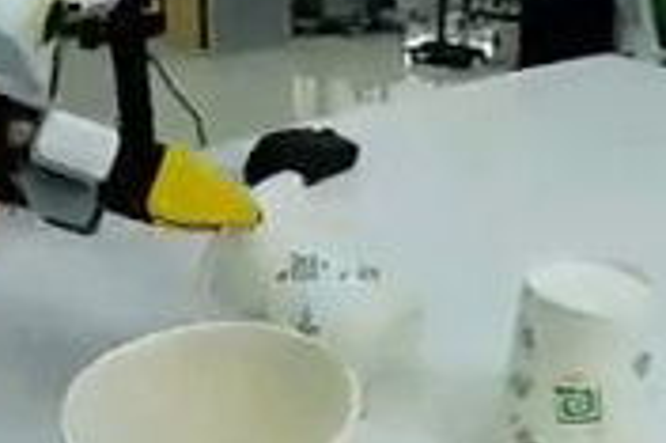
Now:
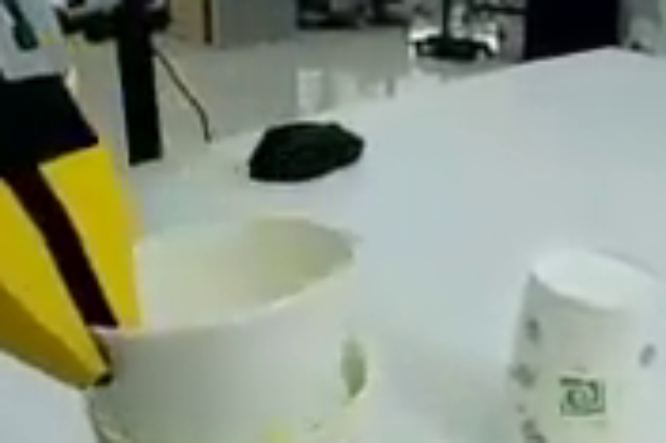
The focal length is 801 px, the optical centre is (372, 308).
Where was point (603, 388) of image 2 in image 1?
[598, 396]
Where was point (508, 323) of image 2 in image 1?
[503, 332]
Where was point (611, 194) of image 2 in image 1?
[605, 202]
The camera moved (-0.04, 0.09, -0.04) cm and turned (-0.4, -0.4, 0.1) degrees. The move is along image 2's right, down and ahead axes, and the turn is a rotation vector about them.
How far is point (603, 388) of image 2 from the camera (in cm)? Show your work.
Same point in image 1: (598, 396)
Lens distortion: too large to triangulate
Estimated depth ≈ 28.6 cm
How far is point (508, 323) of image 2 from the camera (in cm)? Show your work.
Same point in image 1: (503, 332)
Lens distortion: small
Without the rotation = (503, 332) rotated by (0.4, 0.4, -0.1) degrees = (509, 326)
Shift in y = 326 − 323 = 3 px, too small to triangulate
Estimated depth ≈ 43.1 cm
